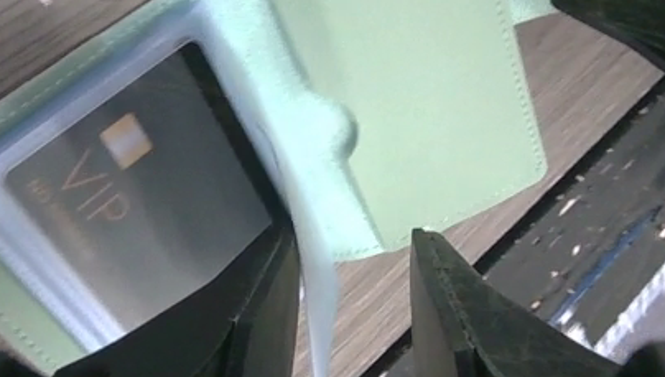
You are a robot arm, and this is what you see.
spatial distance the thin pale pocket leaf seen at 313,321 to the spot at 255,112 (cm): 7.7
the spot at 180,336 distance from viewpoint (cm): 8.7
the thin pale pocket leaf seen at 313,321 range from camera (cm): 23.3
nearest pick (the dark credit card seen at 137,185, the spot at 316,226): dark credit card seen at 137,185
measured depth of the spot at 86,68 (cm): 16.7
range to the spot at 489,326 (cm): 8.9
